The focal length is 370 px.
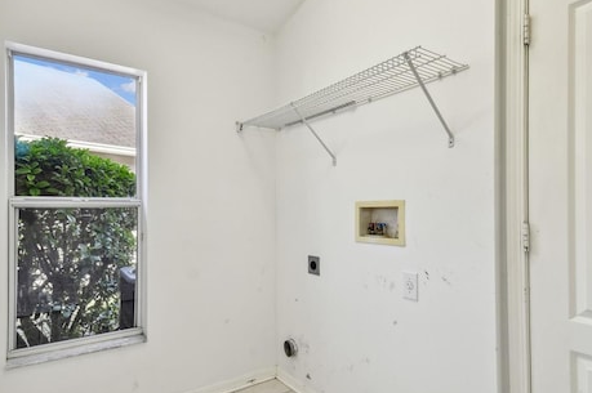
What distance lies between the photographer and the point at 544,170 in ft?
4.45

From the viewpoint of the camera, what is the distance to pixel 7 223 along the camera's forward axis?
1802 millimetres

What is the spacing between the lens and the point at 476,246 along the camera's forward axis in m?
1.51

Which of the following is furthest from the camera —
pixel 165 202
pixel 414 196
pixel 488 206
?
pixel 165 202

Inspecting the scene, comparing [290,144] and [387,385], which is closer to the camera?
[387,385]

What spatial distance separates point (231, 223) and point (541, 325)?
5.92 feet

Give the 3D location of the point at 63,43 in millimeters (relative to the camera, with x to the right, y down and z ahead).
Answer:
(-1256, -827, 1967)

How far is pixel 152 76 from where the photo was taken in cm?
224

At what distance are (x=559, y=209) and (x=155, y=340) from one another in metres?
2.16

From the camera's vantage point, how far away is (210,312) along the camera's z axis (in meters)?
2.42

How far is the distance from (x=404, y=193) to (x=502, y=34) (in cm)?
76

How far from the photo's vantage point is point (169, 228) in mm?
2270

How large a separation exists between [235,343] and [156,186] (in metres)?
1.21

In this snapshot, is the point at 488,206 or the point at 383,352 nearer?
the point at 488,206

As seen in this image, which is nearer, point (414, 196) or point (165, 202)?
point (414, 196)

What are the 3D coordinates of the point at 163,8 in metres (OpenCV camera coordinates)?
(-0.83, -1.17, 2.29)

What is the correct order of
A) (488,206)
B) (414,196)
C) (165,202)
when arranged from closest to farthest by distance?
(488,206), (414,196), (165,202)

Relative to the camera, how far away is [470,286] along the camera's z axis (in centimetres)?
153

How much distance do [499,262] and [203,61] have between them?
6.82ft

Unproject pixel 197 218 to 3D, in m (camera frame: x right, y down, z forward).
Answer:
(-0.65, 0.15, 2.39)

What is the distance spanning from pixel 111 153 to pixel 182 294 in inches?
38.2

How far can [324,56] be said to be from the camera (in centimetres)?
232

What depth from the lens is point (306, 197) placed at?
244 cm
